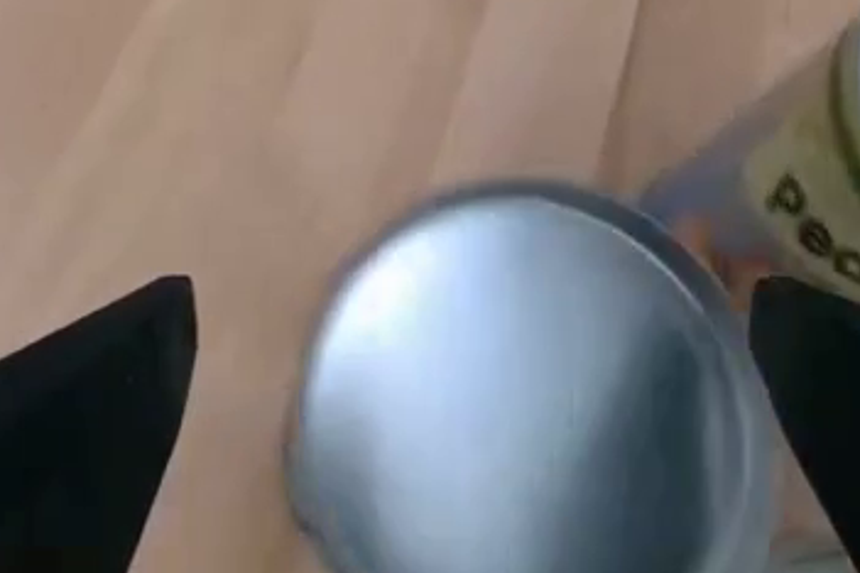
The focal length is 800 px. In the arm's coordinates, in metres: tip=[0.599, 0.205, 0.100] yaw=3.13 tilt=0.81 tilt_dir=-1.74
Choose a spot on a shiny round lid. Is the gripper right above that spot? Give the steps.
Shiny round lid: at (532, 441)
Going straight down, the gripper lands at: (475, 318)
Offset right in the image: about 0.008 m
Offset up in the image: about -0.017 m
Image right, in the arm's axes = (cos(yaw), sin(yaw)) = (cos(3.13), sin(3.13)) = (-1.000, 0.012)
Image up, in the arm's axes = (-sin(yaw), cos(yaw)) = (-0.012, -1.000)
Move = offset right * image right + offset up * image up = 0.008 * (-1.000, 0.012) + (-0.017) * (-0.012, -1.000) = (-0.008, 0.017) m
Target = tip + move = (0.599, 0.205) + (-0.008, 0.017) = (0.591, 0.222) m
Length of the move = sqrt((-0.008)^2 + 0.017^2) = 0.019 m
Lined up (within 0.02 m)? 0.019 < 0.02, so yes
